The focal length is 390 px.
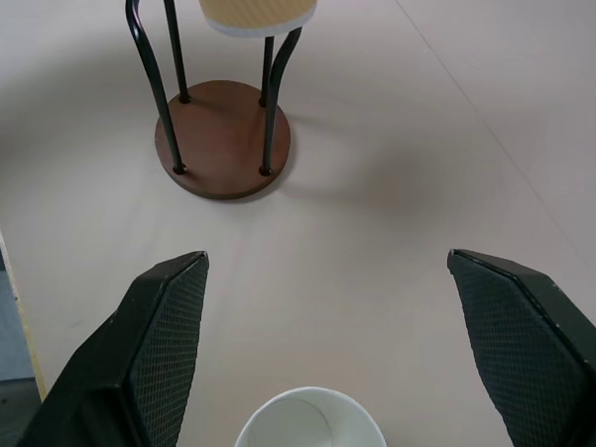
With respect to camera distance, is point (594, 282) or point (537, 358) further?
point (594, 282)

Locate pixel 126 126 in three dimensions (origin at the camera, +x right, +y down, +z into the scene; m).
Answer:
(-0.133, -0.075, 0.298)

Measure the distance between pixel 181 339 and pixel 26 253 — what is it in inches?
9.47

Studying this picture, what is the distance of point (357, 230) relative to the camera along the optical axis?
29.8 cm

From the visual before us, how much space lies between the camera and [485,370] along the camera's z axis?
8.6 centimetres

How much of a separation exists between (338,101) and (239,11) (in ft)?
0.56

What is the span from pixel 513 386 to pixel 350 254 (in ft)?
0.70

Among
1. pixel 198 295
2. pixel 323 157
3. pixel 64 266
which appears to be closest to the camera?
pixel 198 295

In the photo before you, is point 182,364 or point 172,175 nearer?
point 182,364

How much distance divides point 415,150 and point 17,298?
315 mm

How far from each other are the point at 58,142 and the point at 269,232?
0.17 m

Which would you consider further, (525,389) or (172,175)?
(172,175)

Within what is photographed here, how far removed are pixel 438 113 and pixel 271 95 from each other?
0.20m

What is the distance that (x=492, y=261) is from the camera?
90 millimetres

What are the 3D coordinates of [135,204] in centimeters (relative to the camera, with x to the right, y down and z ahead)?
(-11.8, -1.4, 27.9)

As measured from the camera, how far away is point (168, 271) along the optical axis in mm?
82

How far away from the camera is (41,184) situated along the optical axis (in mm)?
275

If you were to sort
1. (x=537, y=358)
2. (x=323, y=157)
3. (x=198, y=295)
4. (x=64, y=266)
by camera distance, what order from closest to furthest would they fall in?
(x=537, y=358) → (x=198, y=295) → (x=64, y=266) → (x=323, y=157)

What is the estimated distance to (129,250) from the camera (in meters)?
0.27

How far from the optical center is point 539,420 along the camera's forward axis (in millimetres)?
68

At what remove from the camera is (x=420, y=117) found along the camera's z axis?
1.132 ft

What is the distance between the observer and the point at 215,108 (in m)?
0.31

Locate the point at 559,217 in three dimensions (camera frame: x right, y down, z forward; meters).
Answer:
(0.221, -0.005, 0.332)
